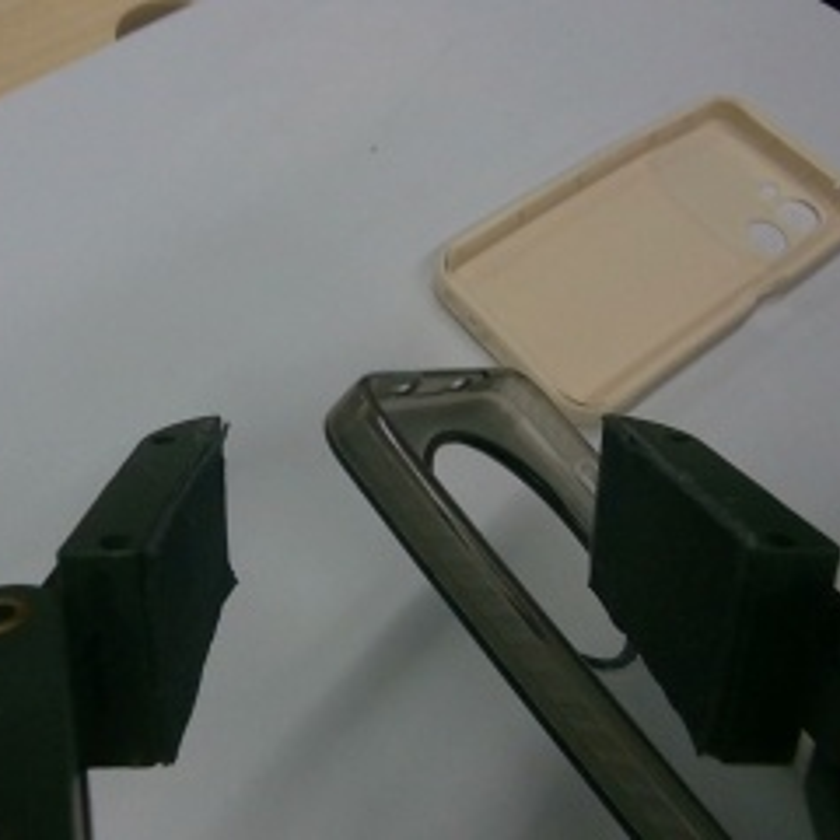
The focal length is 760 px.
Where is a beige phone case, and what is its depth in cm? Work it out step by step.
Position in the image: (645, 264)
Opposite edges: (588, 165), (718, 338)
Size in pixels = sqrt((718 - 588)**2 + (338 - 165)**2) = 216 px
Physical size ~ 8.5 cm
Distance from the camera = focal length * physical size / size in pixels = 760 * 8.5 / 216 = 29.9 cm
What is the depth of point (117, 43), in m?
0.320
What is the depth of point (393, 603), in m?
0.222
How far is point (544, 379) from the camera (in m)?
0.254
